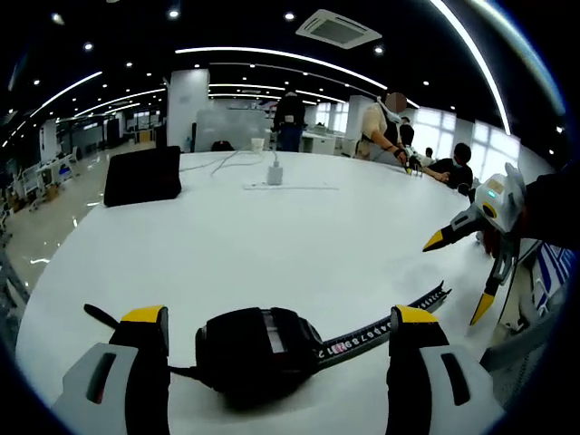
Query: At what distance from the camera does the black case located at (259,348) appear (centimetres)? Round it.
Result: 8 cm
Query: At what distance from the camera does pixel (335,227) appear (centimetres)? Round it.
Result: 37 cm
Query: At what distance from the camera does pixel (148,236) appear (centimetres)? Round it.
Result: 27 cm
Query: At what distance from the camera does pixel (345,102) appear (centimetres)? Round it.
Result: 519 cm
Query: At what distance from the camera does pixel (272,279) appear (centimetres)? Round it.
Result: 24 cm
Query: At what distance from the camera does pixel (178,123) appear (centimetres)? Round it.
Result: 392 cm
